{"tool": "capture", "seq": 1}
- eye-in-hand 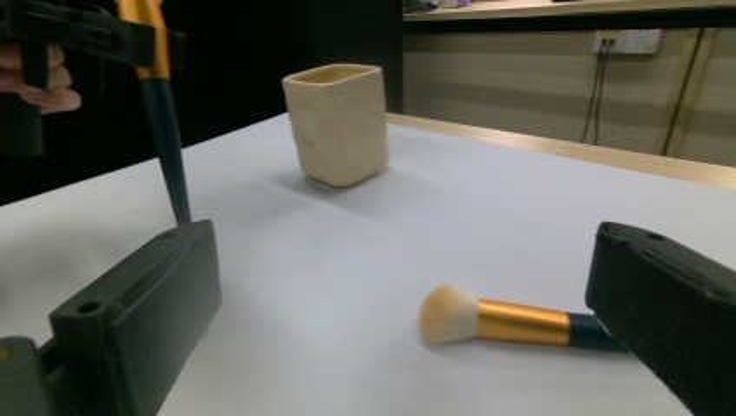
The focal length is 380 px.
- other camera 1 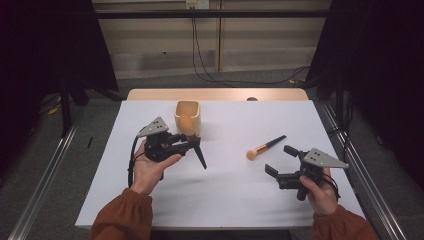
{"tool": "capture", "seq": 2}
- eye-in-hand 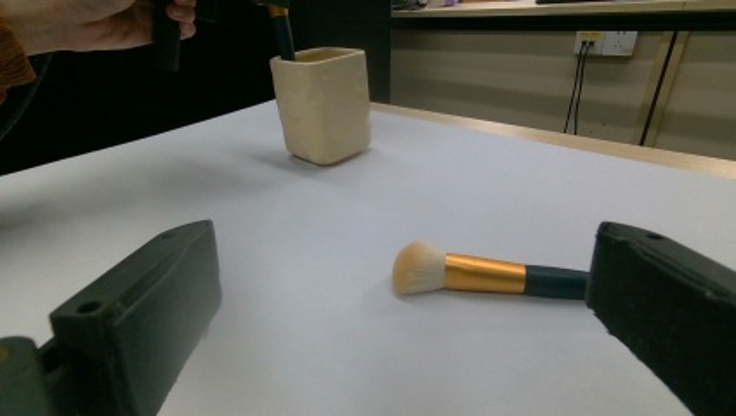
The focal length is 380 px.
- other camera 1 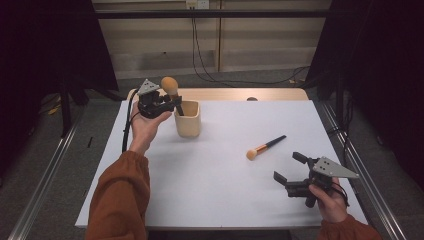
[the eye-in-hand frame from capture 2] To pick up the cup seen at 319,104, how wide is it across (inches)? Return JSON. {"result_in": 3.8}
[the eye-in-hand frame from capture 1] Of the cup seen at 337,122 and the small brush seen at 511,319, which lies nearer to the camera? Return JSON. {"result": "small brush"}
